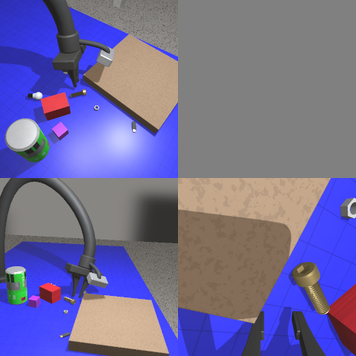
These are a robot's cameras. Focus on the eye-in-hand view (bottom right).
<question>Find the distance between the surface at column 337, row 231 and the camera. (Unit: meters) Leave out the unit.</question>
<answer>0.119</answer>
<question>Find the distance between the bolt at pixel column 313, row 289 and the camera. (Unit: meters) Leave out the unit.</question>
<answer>0.109</answer>
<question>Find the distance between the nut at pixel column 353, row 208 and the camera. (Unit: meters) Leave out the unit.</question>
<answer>0.115</answer>
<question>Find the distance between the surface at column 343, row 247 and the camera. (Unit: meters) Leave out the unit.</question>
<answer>0.127</answer>
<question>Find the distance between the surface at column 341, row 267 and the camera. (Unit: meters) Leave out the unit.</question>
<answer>0.133</answer>
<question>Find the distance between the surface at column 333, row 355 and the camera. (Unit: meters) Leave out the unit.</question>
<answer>0.174</answer>
